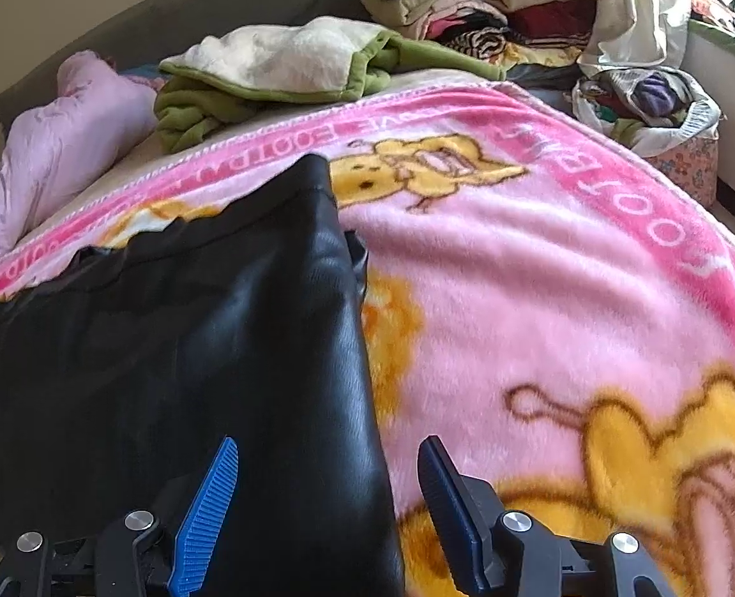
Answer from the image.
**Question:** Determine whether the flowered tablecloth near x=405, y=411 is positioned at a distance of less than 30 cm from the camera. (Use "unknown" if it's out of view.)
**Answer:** unknown

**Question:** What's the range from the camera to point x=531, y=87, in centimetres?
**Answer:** Approx. 121.9 cm.

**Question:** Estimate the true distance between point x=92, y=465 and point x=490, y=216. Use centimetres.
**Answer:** Approx. 28.6 cm.

